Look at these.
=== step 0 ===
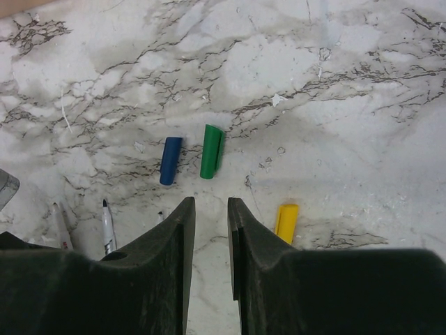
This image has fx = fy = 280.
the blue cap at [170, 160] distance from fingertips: 0.085 meters.
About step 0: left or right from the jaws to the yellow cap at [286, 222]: Right.
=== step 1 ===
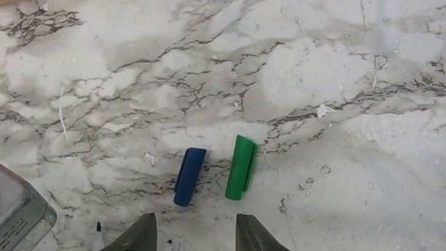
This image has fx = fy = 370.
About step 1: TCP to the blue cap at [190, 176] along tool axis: 0.076 meters.
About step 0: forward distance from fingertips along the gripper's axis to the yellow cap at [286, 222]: 0.018 meters.
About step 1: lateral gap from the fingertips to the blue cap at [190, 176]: Left 0.007 meters.
